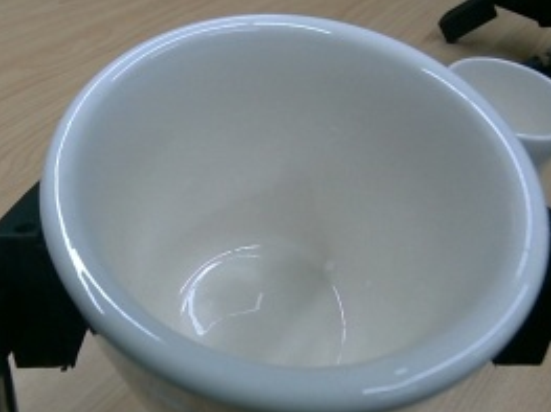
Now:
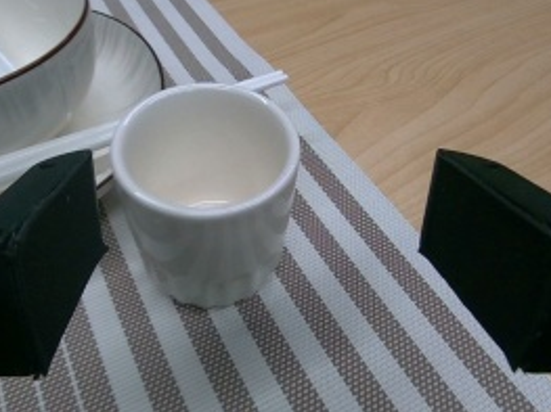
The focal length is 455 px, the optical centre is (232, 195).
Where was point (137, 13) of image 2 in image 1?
out of view
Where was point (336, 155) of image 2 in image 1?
out of view
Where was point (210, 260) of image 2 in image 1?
out of view
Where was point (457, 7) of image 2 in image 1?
[100, 61]
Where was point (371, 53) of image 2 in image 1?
out of view
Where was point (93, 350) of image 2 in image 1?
out of view
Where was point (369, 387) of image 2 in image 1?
out of view
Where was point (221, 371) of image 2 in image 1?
out of view
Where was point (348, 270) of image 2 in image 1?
out of view
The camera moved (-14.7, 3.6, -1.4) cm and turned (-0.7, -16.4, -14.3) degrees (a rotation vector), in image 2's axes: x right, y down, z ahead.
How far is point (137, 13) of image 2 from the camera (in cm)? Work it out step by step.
Same point in image 1: out of view, so can't triangulate
Depth ~ 33.3 cm
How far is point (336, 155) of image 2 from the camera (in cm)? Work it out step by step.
Same point in image 1: out of view, so can't triangulate
Depth ~ 24.5 cm
